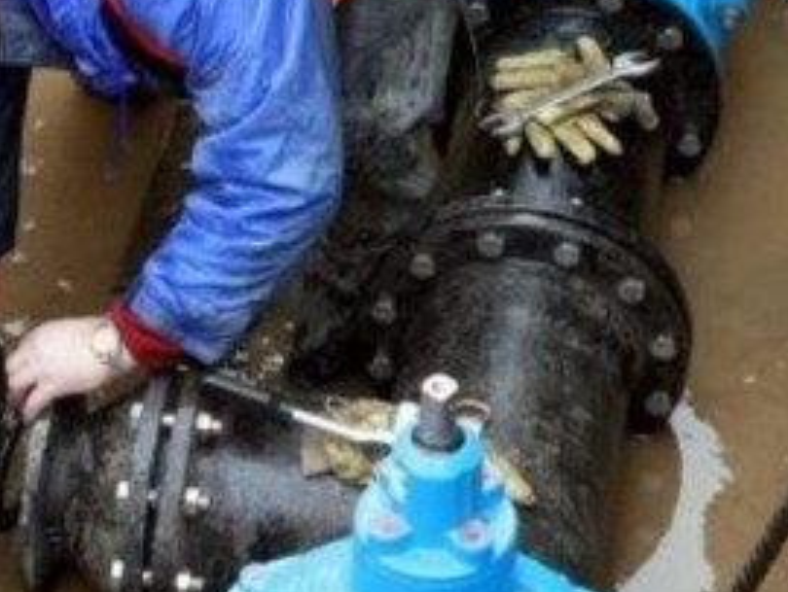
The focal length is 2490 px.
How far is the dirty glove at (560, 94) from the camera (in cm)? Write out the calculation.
Endpoints: (482, 122), (658, 122)
Real span ≈ 26.0 cm
Apparent span = 658 - 482 = 176 px
Distance from the camera = focal length * real span / apparent span = 2490 * 26.0 / 176 = 367.8 cm
